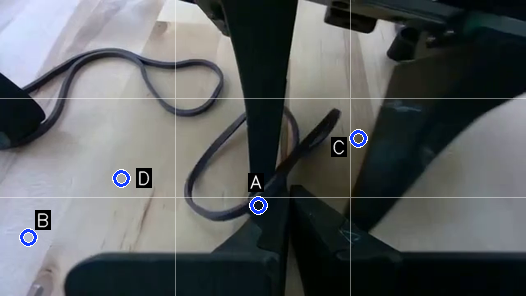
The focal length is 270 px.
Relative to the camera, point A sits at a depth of 102 mm.
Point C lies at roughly 121 mm from the camera.
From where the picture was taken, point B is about 103 mm away.
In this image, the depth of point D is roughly 115 mm.
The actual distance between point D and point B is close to 39 mm.
